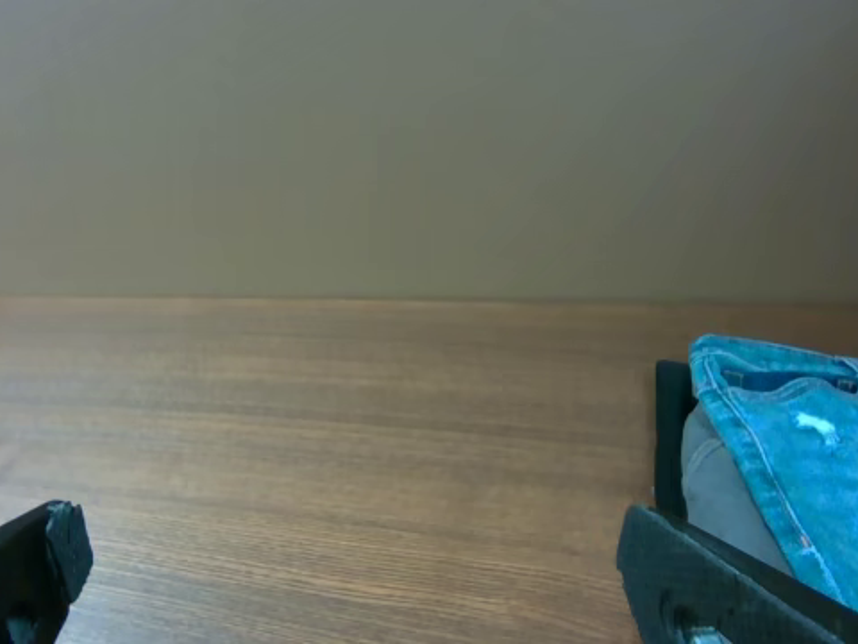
* **forward gap from the fingertips along the tool axis to the jeans at column 821, row 417:** 8.3 inches.
* **TCP lateral offset to the jeans at column 821, row 417:** Right by 10.6 inches.
